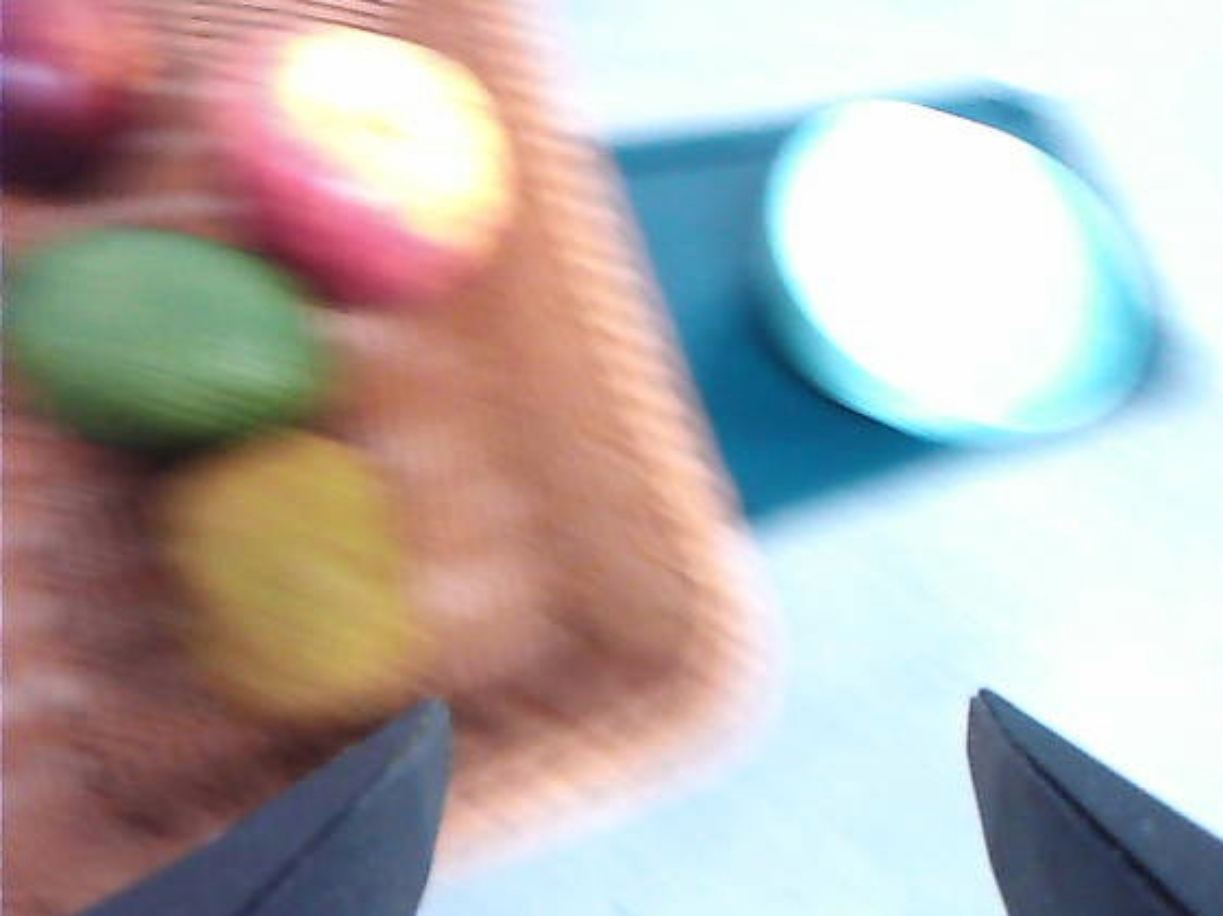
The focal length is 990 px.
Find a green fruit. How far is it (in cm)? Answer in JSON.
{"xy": [162, 336], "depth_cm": 23.6}
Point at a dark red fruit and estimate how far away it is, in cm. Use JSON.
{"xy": [57, 70], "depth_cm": 24.8}
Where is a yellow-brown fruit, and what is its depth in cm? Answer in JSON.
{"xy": [294, 575], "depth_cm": 23.0}
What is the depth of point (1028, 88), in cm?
46.9
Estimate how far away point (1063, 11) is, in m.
0.50
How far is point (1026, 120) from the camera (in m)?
0.46
